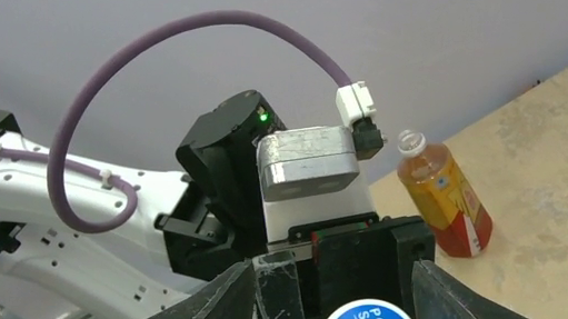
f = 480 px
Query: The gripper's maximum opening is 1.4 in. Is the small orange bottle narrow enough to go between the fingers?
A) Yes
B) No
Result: B
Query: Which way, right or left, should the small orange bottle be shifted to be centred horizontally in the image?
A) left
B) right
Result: A
